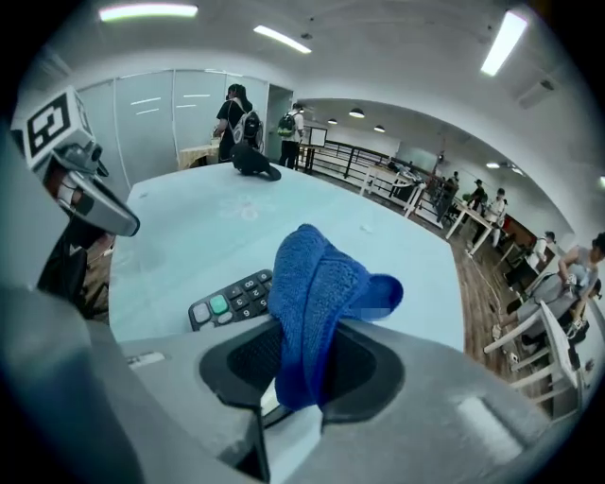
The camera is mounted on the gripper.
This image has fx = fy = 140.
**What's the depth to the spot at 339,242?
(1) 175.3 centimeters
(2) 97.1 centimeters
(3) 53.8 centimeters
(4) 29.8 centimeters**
(4) 29.8 centimeters

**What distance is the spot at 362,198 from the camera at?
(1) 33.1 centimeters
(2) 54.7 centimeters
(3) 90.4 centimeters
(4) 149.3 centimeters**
(2) 54.7 centimeters

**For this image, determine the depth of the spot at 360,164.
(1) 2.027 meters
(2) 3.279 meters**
(2) 3.279 meters

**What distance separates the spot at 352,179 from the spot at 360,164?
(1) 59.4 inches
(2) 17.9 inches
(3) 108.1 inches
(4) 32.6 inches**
(2) 17.9 inches

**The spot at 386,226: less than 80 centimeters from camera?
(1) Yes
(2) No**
(1) Yes

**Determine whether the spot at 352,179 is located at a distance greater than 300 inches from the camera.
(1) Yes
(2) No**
(2) No

